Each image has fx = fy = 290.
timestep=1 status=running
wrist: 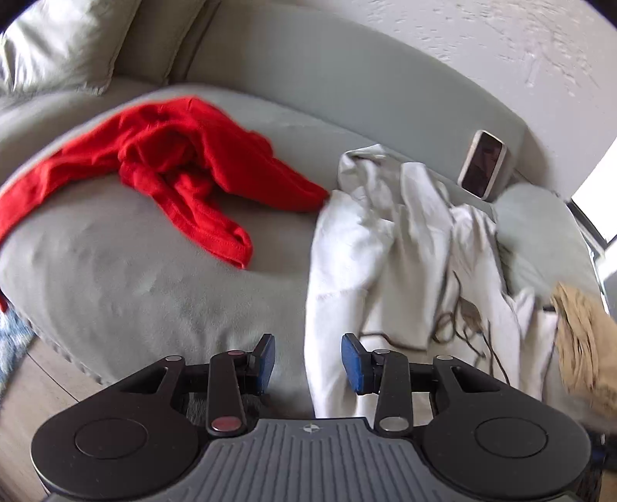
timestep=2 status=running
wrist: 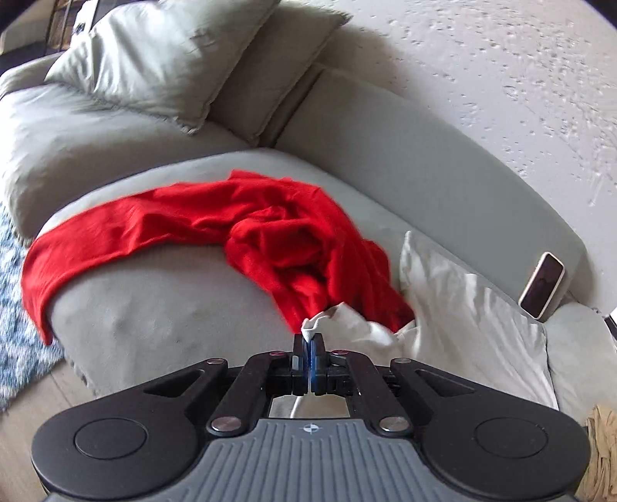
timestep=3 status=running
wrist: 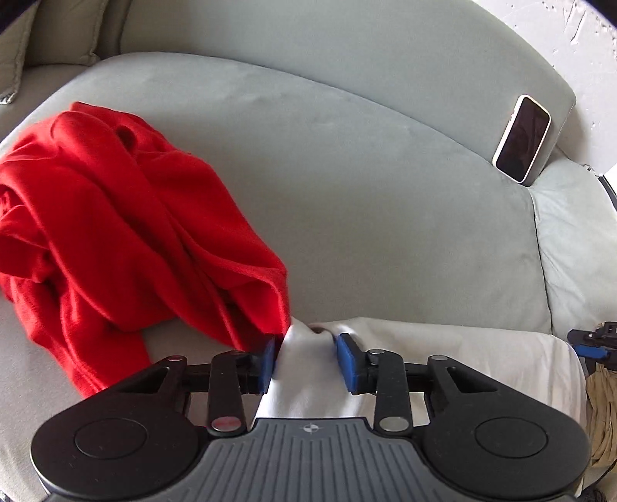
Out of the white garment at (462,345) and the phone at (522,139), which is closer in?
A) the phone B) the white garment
B
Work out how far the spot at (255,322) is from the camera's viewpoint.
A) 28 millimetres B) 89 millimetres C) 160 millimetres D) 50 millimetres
C
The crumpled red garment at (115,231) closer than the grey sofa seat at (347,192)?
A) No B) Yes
B
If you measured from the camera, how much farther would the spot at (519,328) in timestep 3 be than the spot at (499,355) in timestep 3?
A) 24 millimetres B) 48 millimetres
B
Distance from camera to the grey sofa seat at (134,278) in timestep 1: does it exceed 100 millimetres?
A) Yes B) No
A
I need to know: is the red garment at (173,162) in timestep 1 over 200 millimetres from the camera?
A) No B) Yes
B
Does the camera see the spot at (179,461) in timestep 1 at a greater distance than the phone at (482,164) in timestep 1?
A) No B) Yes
A
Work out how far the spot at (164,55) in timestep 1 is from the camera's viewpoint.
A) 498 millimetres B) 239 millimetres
A
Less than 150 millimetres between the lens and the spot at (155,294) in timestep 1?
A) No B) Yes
A
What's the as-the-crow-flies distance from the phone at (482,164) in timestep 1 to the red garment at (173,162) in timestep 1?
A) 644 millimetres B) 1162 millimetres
A
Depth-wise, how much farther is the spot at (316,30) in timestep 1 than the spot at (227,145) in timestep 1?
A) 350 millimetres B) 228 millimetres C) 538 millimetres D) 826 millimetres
B
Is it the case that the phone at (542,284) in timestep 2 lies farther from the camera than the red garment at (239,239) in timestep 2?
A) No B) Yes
B
